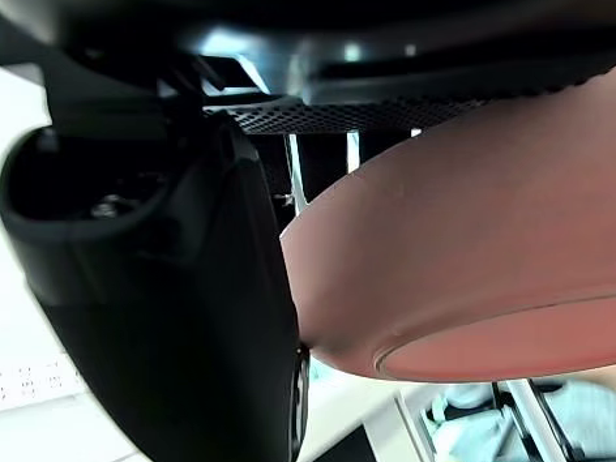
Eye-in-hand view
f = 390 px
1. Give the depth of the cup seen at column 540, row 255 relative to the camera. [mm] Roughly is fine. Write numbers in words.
fifty-nine millimetres
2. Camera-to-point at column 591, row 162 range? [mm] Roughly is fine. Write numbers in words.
fifty-nine millimetres
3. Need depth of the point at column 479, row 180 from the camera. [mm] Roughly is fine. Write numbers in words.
sixty-five millimetres
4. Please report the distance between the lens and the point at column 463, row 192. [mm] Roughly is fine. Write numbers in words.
sixty-six millimetres
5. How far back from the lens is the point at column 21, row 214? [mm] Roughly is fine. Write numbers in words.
forty-eight millimetres
